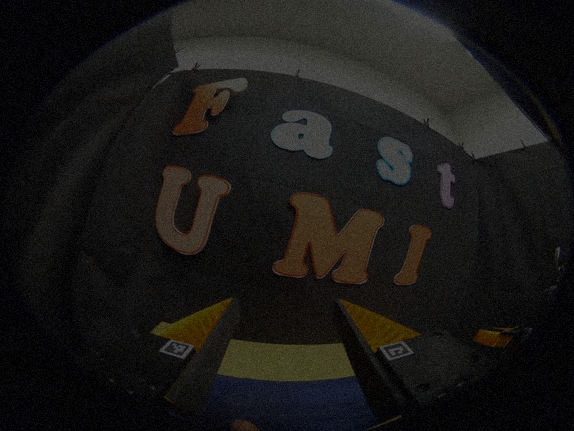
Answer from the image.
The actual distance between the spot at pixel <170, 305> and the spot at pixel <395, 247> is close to 86 cm.
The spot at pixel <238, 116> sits 58 cm from the camera.
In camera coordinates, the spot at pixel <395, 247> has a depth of 57 cm.
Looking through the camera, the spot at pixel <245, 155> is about 58 cm away.
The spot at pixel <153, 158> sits 57 cm from the camera.
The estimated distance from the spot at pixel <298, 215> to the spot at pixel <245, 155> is 28 cm.
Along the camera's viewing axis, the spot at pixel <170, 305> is 56 cm out.
